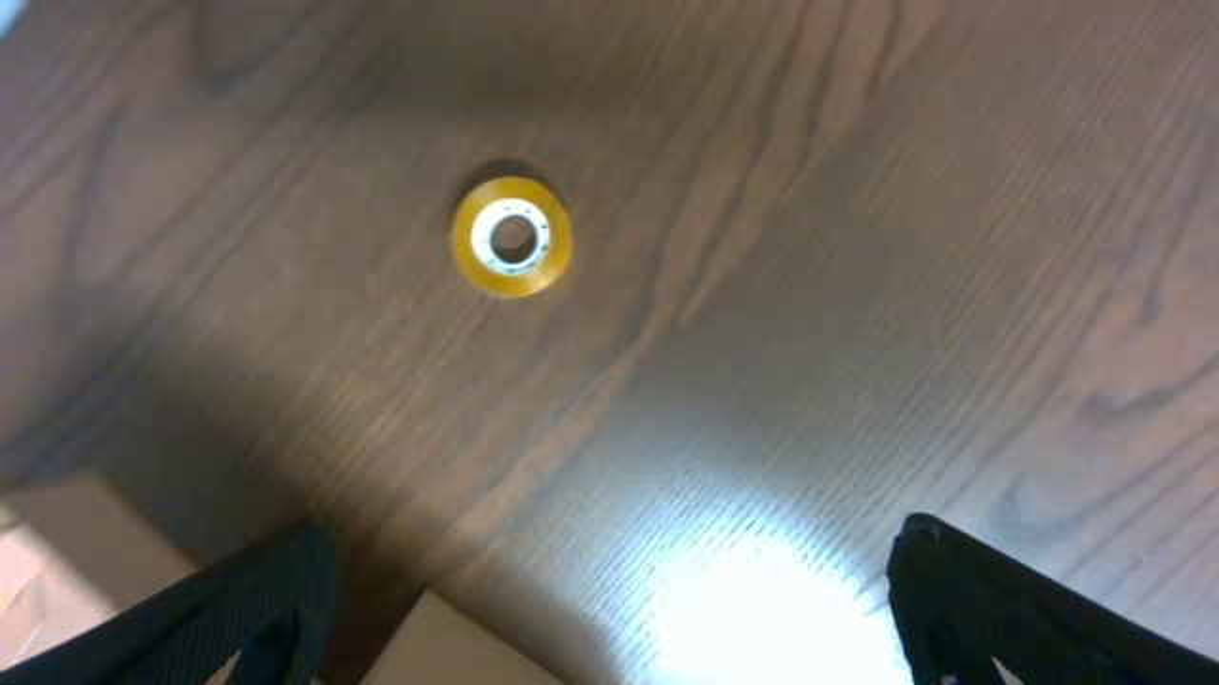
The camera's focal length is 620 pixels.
Q1. For my lab report, what is the width of the yellow tape roll, in millimetres? Answer in a sentence.
A1. To grasp the yellow tape roll, the gripper must open about 56 millimeters.

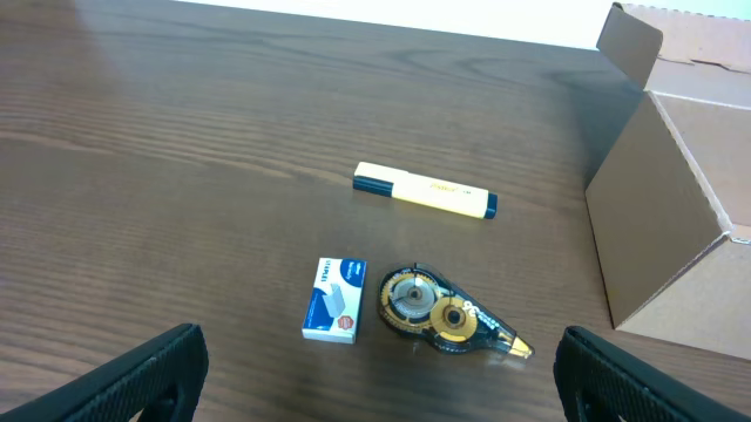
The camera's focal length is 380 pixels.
Q2. For my lab report, what is the width of the highlighter, in millimetres? Answer in a sentence.
A2. To grasp the highlighter, the gripper must open about 23 millimeters.

